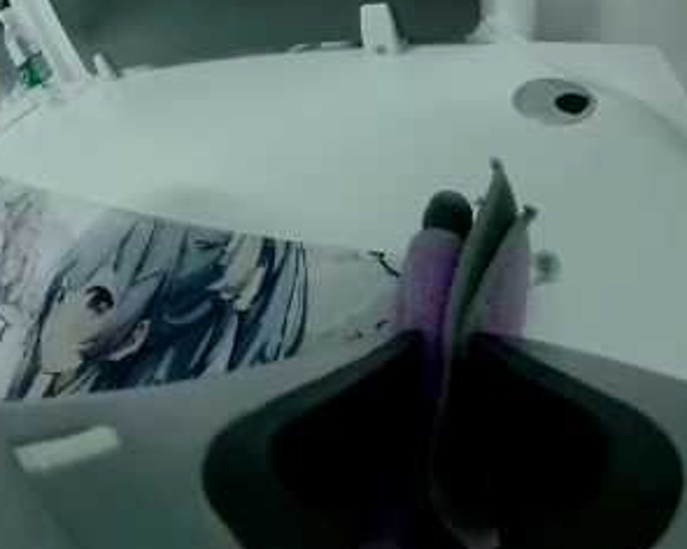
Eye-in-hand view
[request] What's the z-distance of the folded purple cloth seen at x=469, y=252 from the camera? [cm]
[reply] 11.5cm.
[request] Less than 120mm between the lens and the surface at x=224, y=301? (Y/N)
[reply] N.
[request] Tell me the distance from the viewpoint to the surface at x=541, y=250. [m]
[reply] 0.161m.
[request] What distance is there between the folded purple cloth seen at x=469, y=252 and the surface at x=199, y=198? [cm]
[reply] 23.2cm.
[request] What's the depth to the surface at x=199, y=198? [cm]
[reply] 28.0cm.
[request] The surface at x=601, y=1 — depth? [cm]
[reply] 24.0cm.
